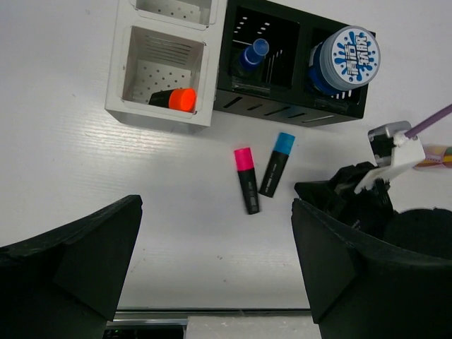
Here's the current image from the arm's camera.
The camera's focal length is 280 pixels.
From the end effector fingertips to the white organizer near column 167, row 42 it is 8.9 inches.
Measured against the claw, the orange-capped highlighter near column 181, row 99 lies left.
The distance from the fingertips to the blue-capped bottle near column 251, row 56 is 7.8 inches.
The gap from the gripper tips to the blue-capped black highlighter near column 284, row 143 is around 12.2 inches.
For the fingertips to be even with the black organizer near column 278, row 93, the arm must advance 7.3 inches.
Looking down the gripper's axis, the fingertips are behind the orange-capped highlighter near column 181, row 99 by 6.3 inches.
